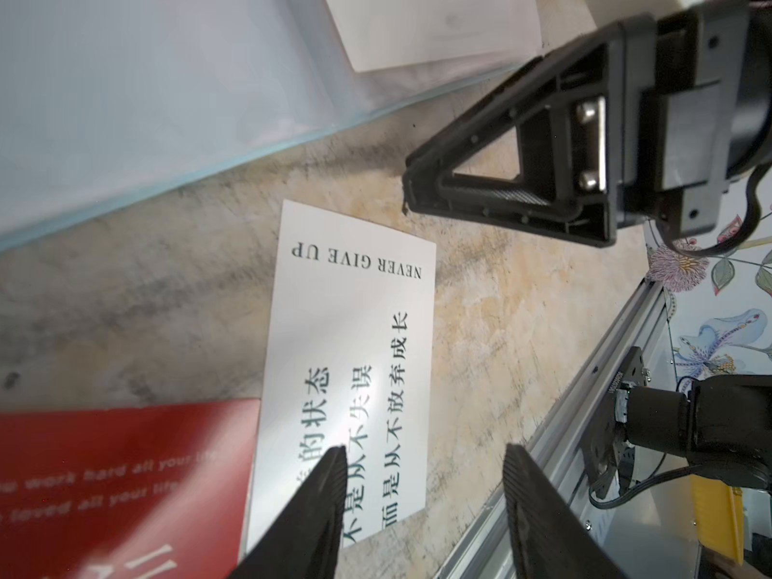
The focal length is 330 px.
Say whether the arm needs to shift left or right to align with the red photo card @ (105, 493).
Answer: Confirmed: left.
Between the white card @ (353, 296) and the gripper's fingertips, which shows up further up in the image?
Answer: In the image, the white card @ (353, 296) appears further up.
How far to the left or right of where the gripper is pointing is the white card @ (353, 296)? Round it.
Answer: Approximately 4 cm to the left.
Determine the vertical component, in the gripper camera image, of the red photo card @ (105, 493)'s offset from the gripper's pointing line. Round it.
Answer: Nudge it 1 cm down.
